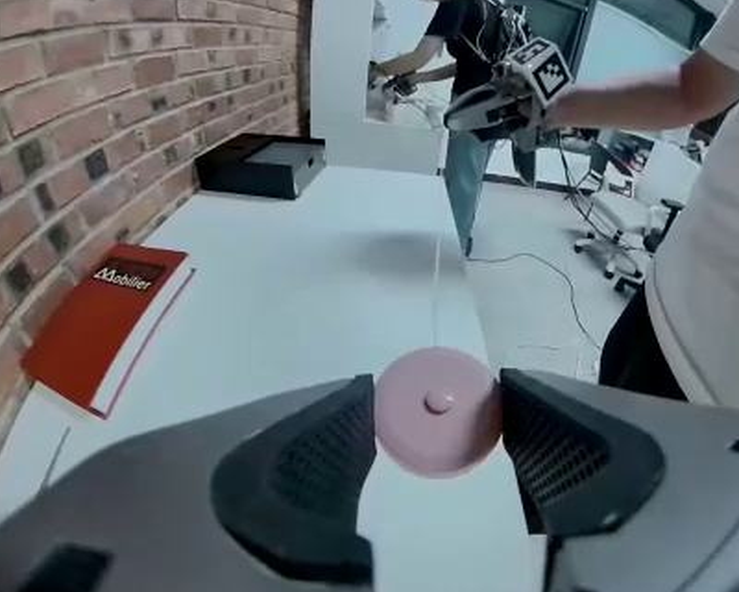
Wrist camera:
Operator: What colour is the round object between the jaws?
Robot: Pale pink
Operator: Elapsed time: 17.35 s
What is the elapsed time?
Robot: The elapsed time is 17.35 s.
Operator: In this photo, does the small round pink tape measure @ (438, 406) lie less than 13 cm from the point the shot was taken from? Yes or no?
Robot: yes
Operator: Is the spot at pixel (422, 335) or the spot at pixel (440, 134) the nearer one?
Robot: spot at pixel (422, 335)
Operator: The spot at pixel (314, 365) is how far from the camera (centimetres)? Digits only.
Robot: 34.1
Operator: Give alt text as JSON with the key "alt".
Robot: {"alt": "A gripper holds a round pink object above a white table with a red book, beside a brick wall."}
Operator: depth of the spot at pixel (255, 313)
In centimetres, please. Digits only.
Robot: 39.0
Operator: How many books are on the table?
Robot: There is one book on the table.
